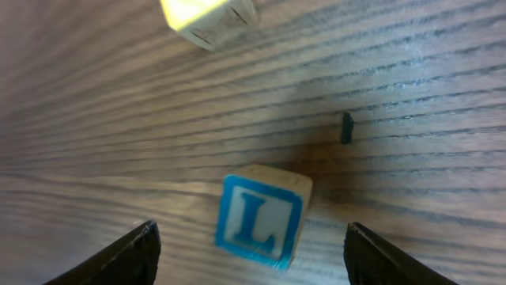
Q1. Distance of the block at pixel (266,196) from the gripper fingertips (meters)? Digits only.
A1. 0.016

